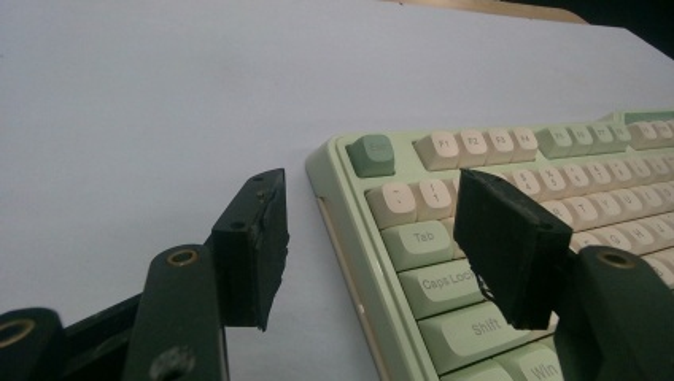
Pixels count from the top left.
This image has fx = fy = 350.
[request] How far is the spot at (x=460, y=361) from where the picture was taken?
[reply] 11.4 centimeters.
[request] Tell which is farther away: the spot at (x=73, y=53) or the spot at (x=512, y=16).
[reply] The spot at (x=512, y=16).
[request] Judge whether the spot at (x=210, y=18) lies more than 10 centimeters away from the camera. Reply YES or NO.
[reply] YES.
